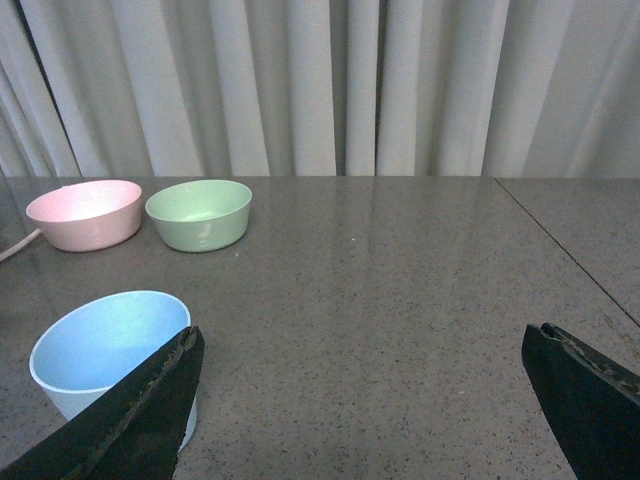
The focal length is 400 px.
Question: Looking at the image, is the blue cup at (100,351) situated on the gripper's left or right?
Answer: Left.

Question: Gripper-frame vertical error to the blue cup at (100,351)? Answer in millimetres.
Answer: 103 millimeters down.

Question: Along the line the hand is pointing, how far ahead of the fingertips does the blue cup at (100,351) lie? Answer in millimetres.
Answer: Around 95 millimeters.

